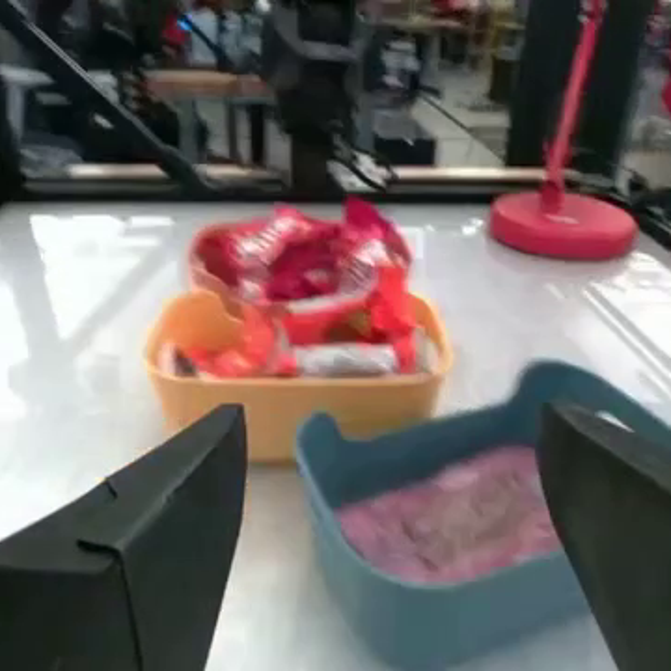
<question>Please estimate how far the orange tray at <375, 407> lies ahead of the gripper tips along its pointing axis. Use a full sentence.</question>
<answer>Moving straight along its axis, the tool tip reaches the level of the orange tray at <375, 407> after 162 mm.</answer>
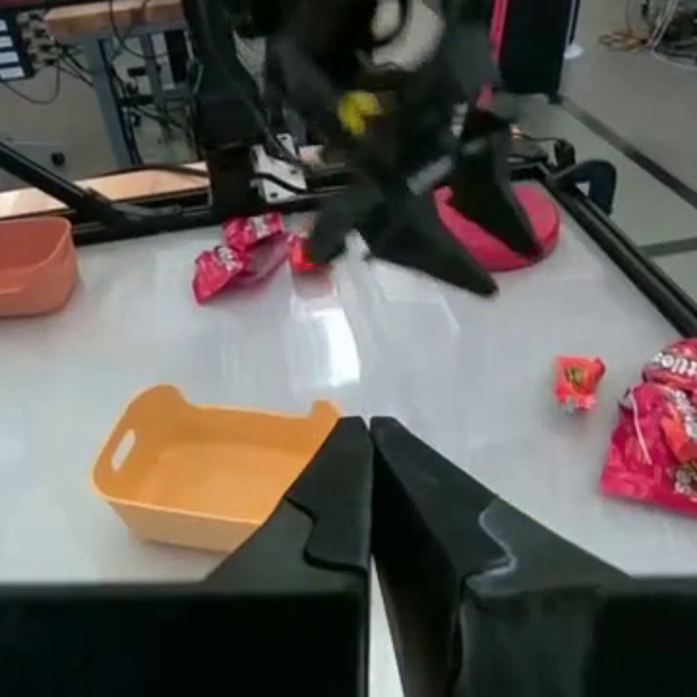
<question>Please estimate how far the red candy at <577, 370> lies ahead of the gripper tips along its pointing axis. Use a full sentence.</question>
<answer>Moving straight along its axis, the tool tip reaches the level of the red candy at <577, 370> after 348 mm.</answer>
